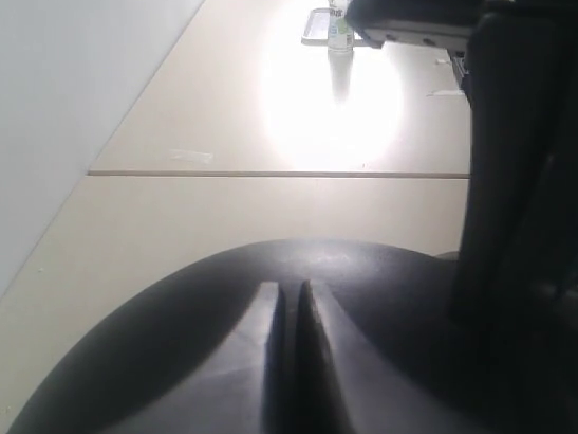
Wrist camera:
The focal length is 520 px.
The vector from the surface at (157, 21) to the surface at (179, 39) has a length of 155 mm.
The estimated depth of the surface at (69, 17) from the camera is 854 mm.
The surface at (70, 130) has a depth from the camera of 864 mm.
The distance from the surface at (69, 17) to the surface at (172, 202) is 349 mm.
